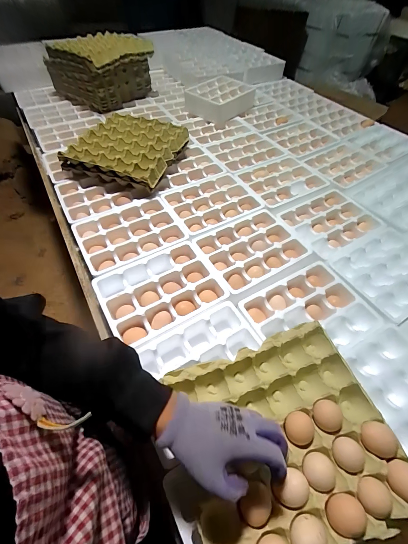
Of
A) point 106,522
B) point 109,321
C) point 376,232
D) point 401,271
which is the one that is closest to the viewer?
point 106,522

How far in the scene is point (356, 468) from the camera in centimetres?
34.5

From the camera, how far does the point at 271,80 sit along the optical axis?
1.318 meters

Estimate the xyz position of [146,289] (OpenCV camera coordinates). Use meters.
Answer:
(-0.126, 0.037, 0.558)

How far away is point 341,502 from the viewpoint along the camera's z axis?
325mm

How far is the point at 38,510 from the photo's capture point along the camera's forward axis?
0.161m

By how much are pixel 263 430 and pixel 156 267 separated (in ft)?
1.329

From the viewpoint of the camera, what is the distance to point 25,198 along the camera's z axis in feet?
6.852

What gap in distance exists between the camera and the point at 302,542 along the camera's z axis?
0.967 feet

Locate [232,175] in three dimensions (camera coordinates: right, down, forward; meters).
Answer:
(0.091, -0.308, 0.814)

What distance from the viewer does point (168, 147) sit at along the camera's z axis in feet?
2.563

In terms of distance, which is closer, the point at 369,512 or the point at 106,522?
the point at 106,522

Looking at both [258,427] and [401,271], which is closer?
[258,427]

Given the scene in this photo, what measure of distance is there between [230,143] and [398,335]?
31.34 inches

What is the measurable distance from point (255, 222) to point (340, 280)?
0.263 meters

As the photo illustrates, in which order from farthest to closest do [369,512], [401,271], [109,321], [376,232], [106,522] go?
[376,232], [401,271], [109,321], [369,512], [106,522]

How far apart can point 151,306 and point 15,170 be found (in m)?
2.241

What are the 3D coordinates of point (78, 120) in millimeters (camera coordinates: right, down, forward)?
(-521, -629, 1062)

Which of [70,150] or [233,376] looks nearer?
[233,376]

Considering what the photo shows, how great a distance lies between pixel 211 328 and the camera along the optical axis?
517 mm

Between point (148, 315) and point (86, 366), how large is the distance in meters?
0.254

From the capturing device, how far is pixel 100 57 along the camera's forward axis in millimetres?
985

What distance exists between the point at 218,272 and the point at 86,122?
91.1cm
